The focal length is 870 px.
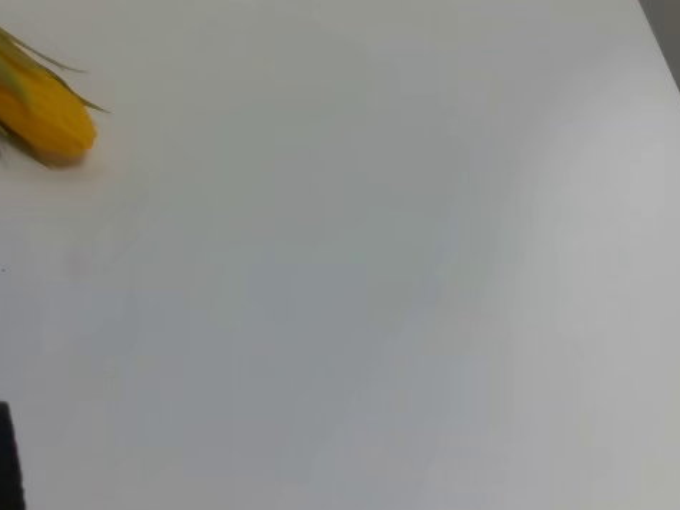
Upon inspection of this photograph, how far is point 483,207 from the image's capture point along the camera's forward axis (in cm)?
52.3

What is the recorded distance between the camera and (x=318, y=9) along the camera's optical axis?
642 millimetres

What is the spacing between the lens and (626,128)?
57.3 cm

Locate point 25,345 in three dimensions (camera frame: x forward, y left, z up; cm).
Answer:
(45.2, 15.9, -4.6)

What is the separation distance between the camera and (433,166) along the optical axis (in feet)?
1.784

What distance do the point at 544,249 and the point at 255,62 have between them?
9.46 inches

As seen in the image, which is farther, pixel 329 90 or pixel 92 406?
pixel 329 90

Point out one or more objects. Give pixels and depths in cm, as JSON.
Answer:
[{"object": "green-husked corn cob", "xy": [0, 92], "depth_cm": 51.2}]

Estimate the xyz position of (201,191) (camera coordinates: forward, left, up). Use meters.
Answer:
(0.524, 0.083, 0.038)

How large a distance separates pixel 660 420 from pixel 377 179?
0.213 meters

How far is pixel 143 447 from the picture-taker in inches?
16.49

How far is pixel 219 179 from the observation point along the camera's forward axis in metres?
0.530

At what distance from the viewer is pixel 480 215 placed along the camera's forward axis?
0.519 metres

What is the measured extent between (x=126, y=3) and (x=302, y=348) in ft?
1.056

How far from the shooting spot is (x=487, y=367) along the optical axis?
17.79 inches

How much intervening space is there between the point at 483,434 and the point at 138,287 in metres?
0.199

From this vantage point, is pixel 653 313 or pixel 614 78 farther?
pixel 614 78
